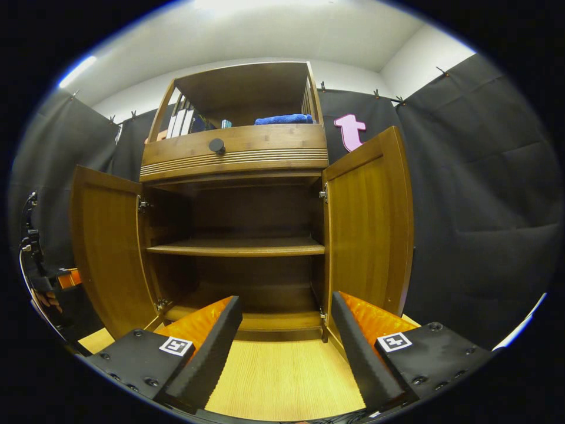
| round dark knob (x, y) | x=216, y=145 |
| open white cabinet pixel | No open white cabinet in this image |
